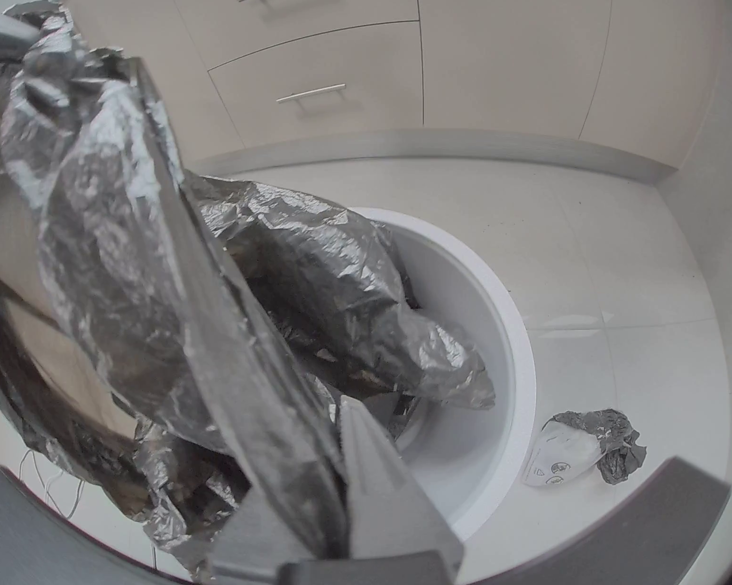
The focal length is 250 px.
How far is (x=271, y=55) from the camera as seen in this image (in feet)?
1.082

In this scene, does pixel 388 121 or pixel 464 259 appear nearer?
pixel 464 259

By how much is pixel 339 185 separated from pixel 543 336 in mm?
535

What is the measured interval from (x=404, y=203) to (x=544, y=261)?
1.009 ft

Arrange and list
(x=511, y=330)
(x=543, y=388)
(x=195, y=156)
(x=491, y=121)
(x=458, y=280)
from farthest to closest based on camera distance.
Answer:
(x=195, y=156) > (x=491, y=121) > (x=543, y=388) > (x=458, y=280) > (x=511, y=330)

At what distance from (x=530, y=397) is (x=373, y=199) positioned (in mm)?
505

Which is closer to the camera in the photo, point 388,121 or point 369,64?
point 369,64

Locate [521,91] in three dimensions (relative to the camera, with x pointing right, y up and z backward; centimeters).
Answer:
(32.5, 38.4, -35.5)

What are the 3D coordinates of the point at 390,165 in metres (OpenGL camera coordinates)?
(0.071, 0.328, -0.590)

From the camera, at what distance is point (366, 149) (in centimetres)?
58.5

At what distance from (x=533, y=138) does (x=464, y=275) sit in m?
0.604

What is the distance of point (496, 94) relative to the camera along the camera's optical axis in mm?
375

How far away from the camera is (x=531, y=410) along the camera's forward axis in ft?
0.349

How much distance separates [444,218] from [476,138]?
0.243m

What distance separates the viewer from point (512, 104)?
384mm

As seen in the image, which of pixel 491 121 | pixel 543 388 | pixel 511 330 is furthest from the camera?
pixel 491 121

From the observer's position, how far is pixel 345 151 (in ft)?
1.957

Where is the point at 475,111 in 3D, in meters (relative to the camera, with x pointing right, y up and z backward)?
(0.242, 0.368, -0.417)

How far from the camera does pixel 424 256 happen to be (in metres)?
0.165

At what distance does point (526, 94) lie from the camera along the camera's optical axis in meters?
0.357

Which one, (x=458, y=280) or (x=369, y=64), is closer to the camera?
(x=458, y=280)

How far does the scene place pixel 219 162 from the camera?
0.631 metres

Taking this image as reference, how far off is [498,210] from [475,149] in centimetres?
19.4
